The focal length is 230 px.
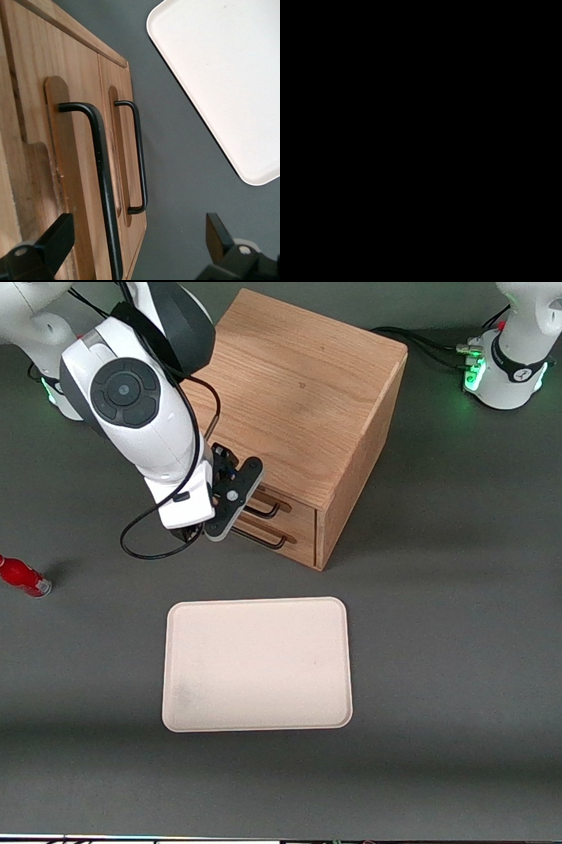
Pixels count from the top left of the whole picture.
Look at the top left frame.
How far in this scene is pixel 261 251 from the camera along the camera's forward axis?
43.9 cm

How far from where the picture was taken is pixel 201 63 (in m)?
0.40

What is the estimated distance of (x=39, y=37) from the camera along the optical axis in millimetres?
163

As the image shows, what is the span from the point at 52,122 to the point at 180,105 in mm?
299

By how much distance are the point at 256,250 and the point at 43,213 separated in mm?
128

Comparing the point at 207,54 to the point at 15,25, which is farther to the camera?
the point at 207,54

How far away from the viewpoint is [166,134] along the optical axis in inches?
17.41

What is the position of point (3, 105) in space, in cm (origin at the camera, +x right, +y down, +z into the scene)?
(-7.5, -1.9, 12.6)

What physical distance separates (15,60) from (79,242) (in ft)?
0.47

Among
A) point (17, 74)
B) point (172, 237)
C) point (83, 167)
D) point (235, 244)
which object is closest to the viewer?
point (235, 244)

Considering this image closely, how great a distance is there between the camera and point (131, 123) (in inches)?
15.46

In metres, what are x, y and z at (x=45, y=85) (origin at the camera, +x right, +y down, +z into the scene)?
(-0.067, -0.039, 0.163)

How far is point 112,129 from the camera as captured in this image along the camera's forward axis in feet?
1.00

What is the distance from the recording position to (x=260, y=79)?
388 millimetres

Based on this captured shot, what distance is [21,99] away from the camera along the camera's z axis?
141 mm

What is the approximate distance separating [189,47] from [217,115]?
0.13 m

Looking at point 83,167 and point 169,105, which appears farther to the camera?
point 169,105
